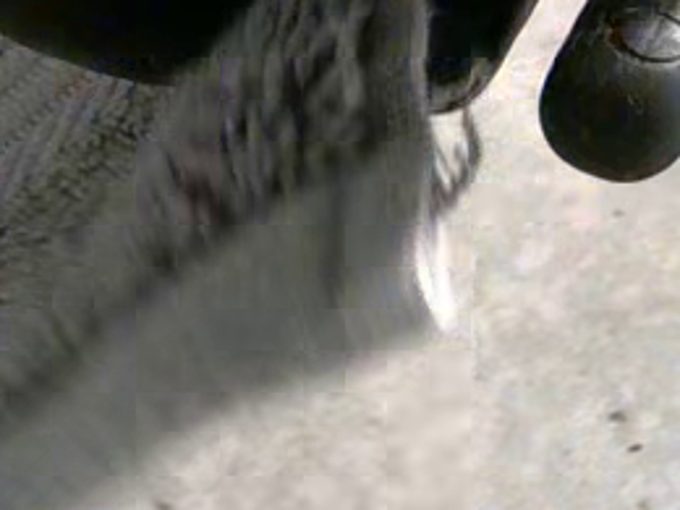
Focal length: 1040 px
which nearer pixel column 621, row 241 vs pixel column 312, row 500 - Pixel column 312, row 500.
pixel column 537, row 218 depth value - 769 mm.
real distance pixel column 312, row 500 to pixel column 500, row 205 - 253 mm.
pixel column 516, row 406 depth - 731 mm.
